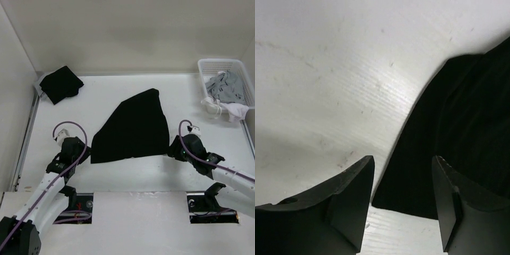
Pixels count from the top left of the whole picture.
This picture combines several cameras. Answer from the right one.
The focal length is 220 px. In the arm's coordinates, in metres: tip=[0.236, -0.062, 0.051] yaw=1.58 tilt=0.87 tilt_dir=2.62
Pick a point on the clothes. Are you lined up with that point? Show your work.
Clothes: at (502, 111)
Spot straight below the gripper: (378, 149)
Gap right in the picture ~ 0.144 m
Gap up in the picture ~ 0.029 m
Picture right, in the arm's axes = (cos(yaw), sin(yaw)) = (cos(1.58), sin(1.58)) = (-0.009, 1.000)
Picture up, in the arm's axes = (-sin(yaw), cos(yaw)) = (-1.000, -0.009)
Move = gap right * picture right + gap up * picture up = 0.144 * (-0.009, 1.000) + 0.029 * (-1.000, -0.009) = (-0.030, 0.144) m
Target = tip + move = (0.236, -0.062) + (-0.030, 0.144) = (0.206, 0.082) m
Length of the move = sqrt((-0.030)**2 + 0.144**2) = 0.147 m
Lined up (within 0.02 m)? 0.147 >= 0.02, so no
